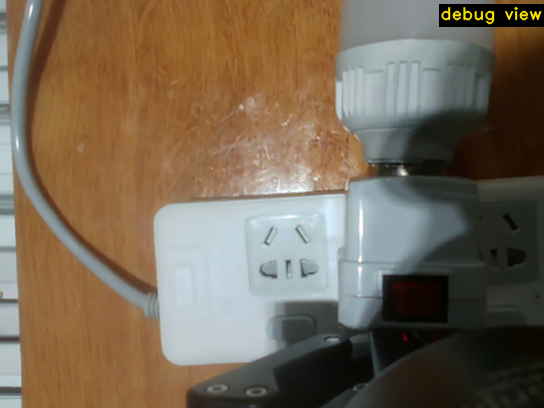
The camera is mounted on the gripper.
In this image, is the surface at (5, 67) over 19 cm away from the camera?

yes

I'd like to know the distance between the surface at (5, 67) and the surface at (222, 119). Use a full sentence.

Measured point to point, the surface at (5, 67) and the surface at (222, 119) are 13.2 cm apart.

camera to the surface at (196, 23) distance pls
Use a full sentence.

Along the camera's viewing axis, the surface at (196, 23) is 25.7 cm out.

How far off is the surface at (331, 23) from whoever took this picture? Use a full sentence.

The surface at (331, 23) has a depth from the camera of 24.8 cm.

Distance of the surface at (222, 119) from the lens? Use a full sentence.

The surface at (222, 119) is at a depth of 25.5 cm.

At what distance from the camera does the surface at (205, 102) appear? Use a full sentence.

The camera sees the surface at (205, 102) at a depth of 25.6 cm.

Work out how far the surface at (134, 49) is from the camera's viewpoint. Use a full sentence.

The surface at (134, 49) is at a depth of 26.0 cm.

